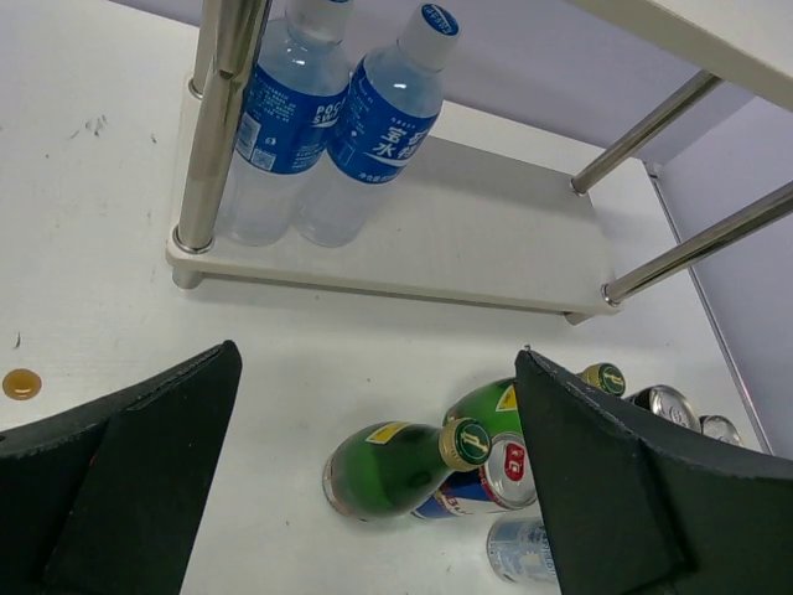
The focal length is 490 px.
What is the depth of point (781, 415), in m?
0.74
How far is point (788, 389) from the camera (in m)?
0.73
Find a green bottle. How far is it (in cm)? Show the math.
Pixel: (389, 465)
Opposite edges: (401, 423), (413, 509)
Span in the image = √((413 − 401)² + (509 − 423)²) = 87 px
Actual span ≈ 5.7 cm
Depth = focal length × actual span / span in the image = 490 × 5.7 / 87 = 32.1 cm
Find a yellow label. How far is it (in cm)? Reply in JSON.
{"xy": [387, 433], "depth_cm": 33.2}
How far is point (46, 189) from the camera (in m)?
0.41
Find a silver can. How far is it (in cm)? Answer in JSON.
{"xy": [518, 548], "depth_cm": 41.4}
